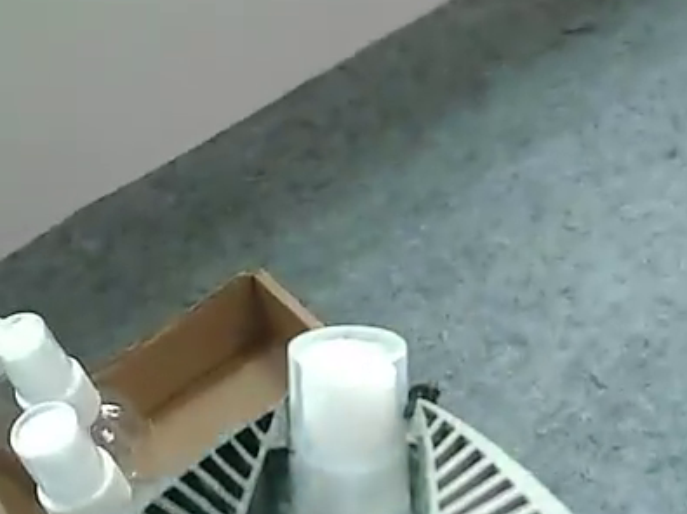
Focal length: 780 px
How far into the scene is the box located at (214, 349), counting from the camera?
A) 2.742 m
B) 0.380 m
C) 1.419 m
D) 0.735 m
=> B
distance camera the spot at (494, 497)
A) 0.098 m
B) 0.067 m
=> A
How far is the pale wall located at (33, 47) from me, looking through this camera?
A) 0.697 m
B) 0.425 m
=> B
